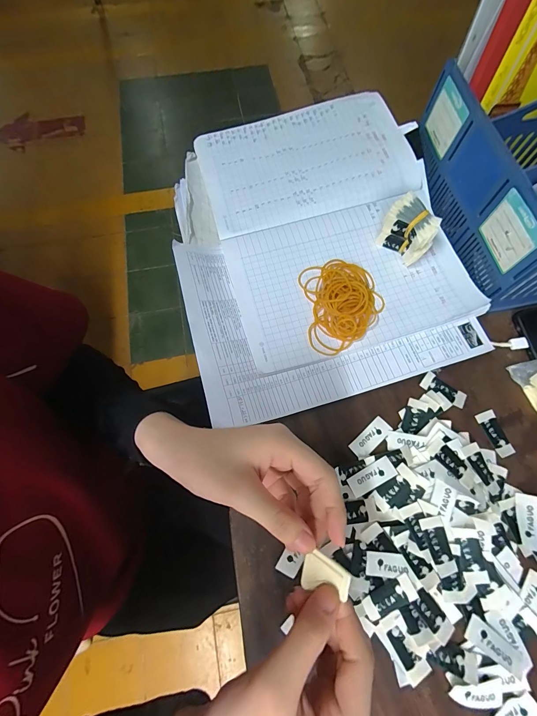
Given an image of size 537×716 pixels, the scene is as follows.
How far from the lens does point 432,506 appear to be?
29.3cm

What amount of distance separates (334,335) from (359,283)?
0.062 m

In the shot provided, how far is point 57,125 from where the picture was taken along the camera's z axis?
49.60 inches

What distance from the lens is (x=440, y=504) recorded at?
11.52 inches

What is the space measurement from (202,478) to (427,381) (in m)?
0.261

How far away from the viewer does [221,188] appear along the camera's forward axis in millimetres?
385

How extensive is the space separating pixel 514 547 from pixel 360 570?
145 millimetres

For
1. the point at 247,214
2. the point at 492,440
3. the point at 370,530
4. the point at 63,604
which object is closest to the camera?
the point at 63,604

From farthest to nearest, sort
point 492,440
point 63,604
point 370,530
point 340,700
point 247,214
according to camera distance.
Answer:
point 247,214 → point 492,440 → point 370,530 → point 63,604 → point 340,700

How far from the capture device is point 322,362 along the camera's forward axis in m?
0.333

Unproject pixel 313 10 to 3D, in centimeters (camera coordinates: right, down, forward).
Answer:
(21.1, -163.9, 148.9)

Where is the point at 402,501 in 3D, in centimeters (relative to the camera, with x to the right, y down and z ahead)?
(12.7, 13.6, 29.9)

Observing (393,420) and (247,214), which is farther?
(247,214)

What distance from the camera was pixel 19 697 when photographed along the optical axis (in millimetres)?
205

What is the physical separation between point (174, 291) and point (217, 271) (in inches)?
33.21

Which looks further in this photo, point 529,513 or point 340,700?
point 529,513

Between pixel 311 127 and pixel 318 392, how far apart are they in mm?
341

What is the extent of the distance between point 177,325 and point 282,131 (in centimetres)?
81.3

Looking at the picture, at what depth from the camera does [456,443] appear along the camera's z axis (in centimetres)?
31.3

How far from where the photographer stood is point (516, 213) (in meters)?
0.286

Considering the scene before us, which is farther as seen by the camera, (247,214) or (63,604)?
(247,214)

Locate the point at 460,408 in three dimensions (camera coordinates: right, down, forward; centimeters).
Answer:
(20.3, 5.4, 33.4)

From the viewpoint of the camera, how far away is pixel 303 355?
0.331 metres
